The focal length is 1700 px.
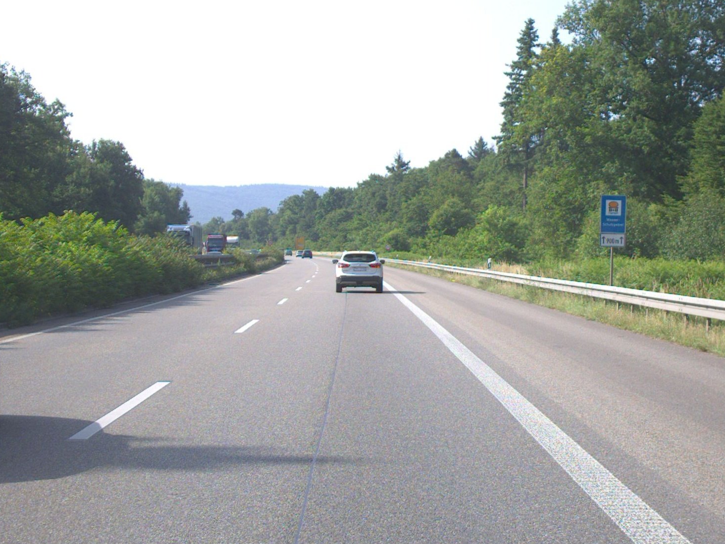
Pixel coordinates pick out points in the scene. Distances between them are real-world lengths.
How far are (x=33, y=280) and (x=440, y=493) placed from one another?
2539 centimetres

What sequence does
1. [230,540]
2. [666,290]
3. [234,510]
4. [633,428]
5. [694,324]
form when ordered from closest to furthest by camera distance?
[230,540], [234,510], [633,428], [694,324], [666,290]

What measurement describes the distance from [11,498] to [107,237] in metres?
39.2

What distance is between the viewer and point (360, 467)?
38.8 ft

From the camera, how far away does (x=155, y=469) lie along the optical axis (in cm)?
1175

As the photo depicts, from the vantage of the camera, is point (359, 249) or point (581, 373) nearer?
point (581, 373)

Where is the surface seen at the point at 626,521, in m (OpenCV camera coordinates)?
(1.49, 1.40, 9.59)

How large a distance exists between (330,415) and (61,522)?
6221mm

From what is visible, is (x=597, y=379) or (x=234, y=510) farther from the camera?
(x=597, y=379)

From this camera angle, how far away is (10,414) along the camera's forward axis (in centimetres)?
1559

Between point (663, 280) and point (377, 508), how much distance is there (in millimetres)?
30255

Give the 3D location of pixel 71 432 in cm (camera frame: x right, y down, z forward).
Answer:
(-241, 132, 1408)

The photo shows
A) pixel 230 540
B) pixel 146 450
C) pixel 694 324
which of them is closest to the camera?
pixel 230 540

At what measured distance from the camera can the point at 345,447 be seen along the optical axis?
1309 centimetres

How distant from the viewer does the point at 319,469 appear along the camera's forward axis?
11.7 meters

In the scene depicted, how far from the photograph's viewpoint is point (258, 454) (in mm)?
12591

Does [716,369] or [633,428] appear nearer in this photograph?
[633,428]

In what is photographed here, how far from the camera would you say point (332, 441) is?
531 inches

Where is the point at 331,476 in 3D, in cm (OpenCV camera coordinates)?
(-21, 137, 1147)

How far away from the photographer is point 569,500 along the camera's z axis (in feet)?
33.9

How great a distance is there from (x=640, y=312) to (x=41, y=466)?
84.9 ft

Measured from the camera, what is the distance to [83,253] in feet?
140

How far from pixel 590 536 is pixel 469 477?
7.84ft
